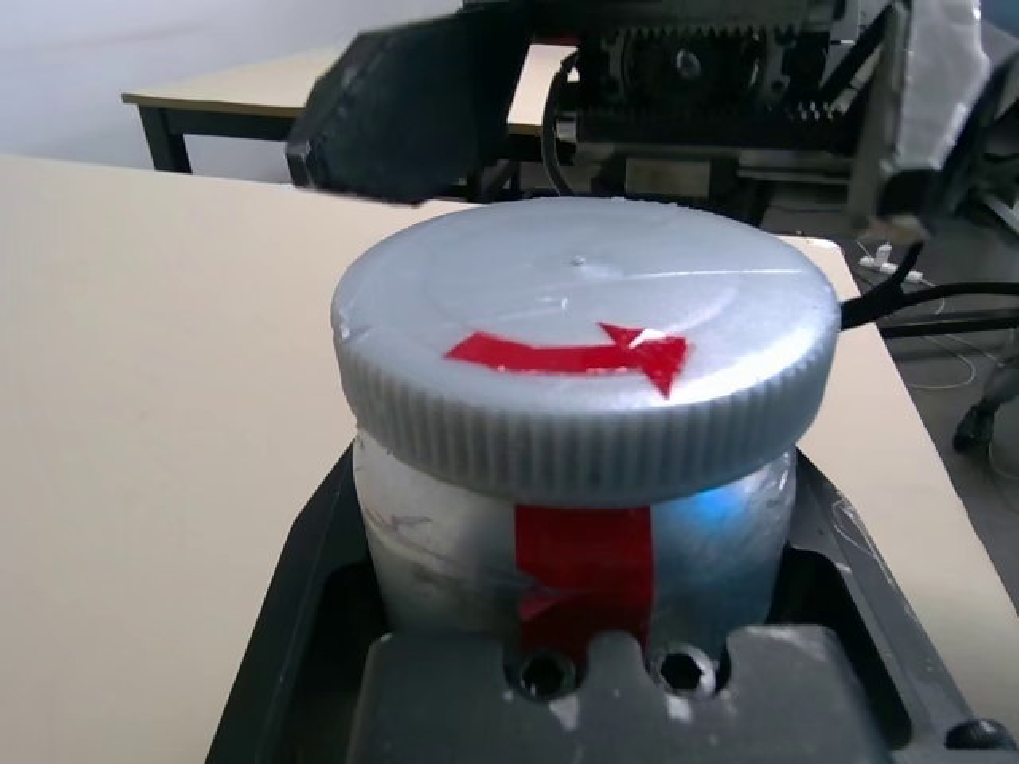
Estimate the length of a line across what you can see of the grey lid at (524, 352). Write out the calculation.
Actual size: about 5.5 cm
Opposite edges: (338, 352), (831, 352)
Apparent size = 831 - 338 = 493 px
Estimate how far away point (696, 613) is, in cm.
7.3
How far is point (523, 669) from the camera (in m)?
0.063
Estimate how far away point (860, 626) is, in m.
0.069
